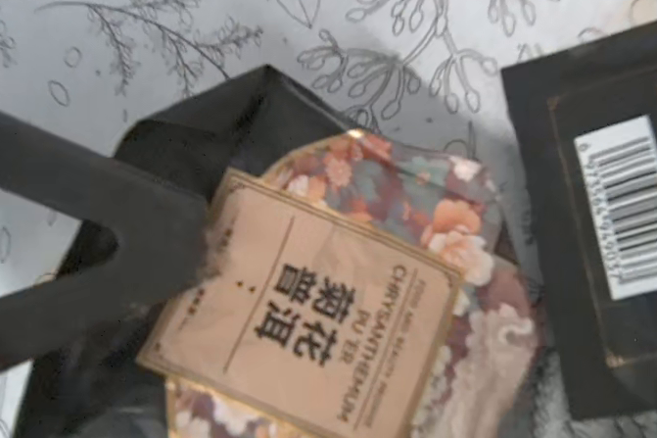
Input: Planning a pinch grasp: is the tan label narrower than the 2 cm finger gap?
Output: No
